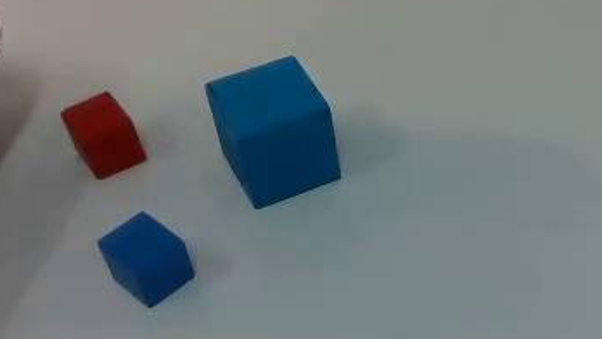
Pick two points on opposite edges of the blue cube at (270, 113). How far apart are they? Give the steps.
Actual span ≈ 6.6 cm
Opposite edges: (255, 68), (297, 193)
Apparent span = √((297 - 255)² + (193 - 68)²) = 132 px
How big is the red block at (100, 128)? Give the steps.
Actual span ≈ 4.0 cm
Opposite edges: (87, 100), (120, 171)
Apparent span = √((120 - 87)² + (171 - 100)²) = 78 px
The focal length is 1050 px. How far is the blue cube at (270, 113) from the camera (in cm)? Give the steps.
Depth = focal length × actual span / apparent span = 1050 × 6.6 / 132 = 52.5 cm
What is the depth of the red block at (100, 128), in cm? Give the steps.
Depth = focal length × actual span / apparent span = 1050 × 4.0 / 78 = 53.8 cm
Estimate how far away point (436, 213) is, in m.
0.546
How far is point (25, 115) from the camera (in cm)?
60.3
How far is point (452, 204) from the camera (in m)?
0.550
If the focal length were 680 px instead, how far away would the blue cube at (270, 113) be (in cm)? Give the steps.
Depth = focal length × actual span / apparent span = 680 × 6.6 / 132 = 34.0 cm
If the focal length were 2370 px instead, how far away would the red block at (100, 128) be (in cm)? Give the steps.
Depth = focal length × actual span / apparent span = 2370 × 4.0 / 78 = 121.5 cm
